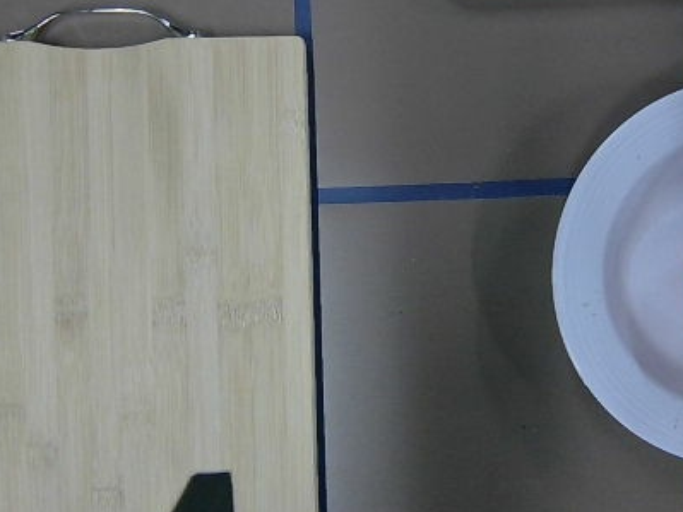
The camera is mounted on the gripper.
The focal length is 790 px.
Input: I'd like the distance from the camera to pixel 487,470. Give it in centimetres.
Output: 49.4 centimetres
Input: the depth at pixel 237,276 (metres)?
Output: 0.482 metres
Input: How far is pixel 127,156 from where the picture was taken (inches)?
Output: 18.9 inches
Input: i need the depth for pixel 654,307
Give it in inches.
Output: 18.4 inches
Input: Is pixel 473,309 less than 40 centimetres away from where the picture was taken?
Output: No
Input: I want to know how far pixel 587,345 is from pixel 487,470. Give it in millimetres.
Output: 105 millimetres
